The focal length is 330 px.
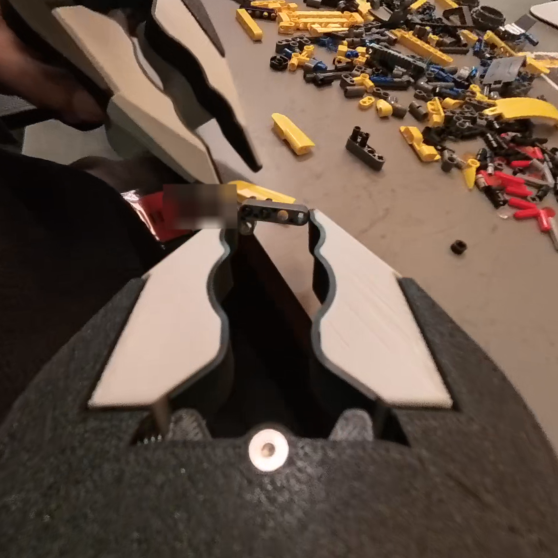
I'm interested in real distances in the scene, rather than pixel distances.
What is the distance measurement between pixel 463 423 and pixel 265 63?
11.73 inches

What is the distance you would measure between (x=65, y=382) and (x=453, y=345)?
0.276 feet

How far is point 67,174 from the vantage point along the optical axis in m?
0.190

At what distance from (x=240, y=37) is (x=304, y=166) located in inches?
7.12

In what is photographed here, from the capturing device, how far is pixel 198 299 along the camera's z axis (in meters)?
0.088

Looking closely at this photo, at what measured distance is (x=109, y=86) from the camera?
5.19 inches

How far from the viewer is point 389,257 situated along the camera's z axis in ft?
0.582

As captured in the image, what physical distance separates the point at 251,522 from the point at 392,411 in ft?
0.104

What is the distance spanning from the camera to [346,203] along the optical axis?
19.4 centimetres

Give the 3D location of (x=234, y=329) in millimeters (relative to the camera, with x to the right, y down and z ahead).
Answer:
(-22, 24, 169)

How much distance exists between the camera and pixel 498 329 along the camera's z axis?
162mm

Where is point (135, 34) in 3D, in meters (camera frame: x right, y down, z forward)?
(-0.085, -0.147, 0.178)

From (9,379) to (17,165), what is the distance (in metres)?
0.124

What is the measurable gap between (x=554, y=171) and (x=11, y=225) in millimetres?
333

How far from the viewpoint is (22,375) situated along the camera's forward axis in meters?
0.129

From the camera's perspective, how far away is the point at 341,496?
51mm

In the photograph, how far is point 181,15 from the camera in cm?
15.9

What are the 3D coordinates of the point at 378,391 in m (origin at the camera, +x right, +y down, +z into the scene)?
(0.020, 0.022, 0.068)
